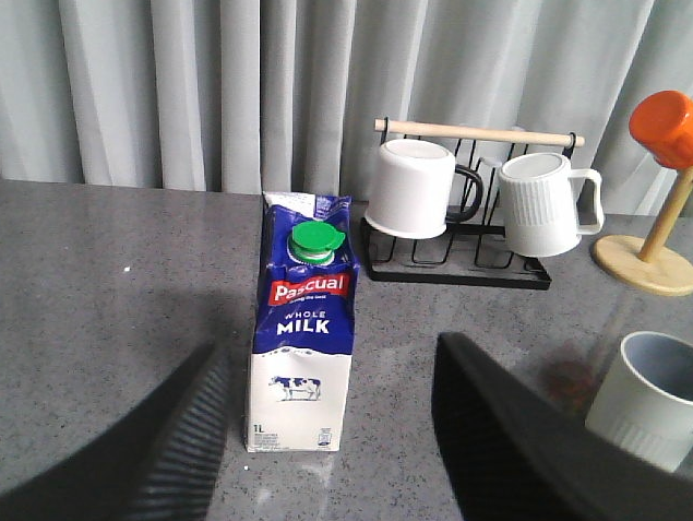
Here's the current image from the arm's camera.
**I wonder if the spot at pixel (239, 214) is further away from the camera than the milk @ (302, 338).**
Yes

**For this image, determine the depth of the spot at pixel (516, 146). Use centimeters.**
64.0

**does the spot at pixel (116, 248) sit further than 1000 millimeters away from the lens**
No

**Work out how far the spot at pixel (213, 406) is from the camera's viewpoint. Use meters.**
0.103

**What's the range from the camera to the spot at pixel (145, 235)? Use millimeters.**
671

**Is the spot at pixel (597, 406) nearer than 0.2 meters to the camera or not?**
No

